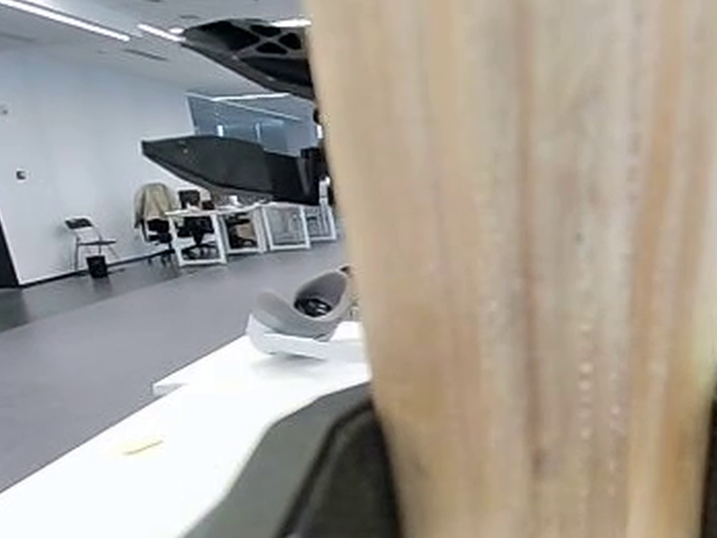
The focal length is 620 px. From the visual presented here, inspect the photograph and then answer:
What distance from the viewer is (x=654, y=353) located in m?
0.06

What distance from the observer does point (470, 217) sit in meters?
0.07

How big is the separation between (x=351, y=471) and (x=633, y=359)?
0.114 feet

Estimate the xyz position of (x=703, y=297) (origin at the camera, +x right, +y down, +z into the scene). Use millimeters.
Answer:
(38, 3, 63)

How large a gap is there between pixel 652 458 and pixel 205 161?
0.957 feet

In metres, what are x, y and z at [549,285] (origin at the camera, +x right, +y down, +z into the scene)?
(0.020, 0.001, 0.064)

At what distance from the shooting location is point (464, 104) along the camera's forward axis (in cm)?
6.3

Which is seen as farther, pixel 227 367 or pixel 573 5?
pixel 227 367

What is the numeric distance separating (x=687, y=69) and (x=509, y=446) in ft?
0.14

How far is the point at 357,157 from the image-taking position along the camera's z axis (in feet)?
0.23

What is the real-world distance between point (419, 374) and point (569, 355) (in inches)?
0.70

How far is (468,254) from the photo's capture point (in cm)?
6.6

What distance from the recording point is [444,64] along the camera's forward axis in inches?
2.47

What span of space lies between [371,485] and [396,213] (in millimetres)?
33

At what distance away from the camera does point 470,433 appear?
0.230 ft

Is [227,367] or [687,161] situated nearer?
[687,161]

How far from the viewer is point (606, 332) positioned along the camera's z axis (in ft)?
0.21

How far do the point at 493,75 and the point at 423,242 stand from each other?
18mm

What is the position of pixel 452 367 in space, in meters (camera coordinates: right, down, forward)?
(0.010, 0.011, 0.069)

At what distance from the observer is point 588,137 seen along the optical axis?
6.0 cm

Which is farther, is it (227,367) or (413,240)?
(227,367)
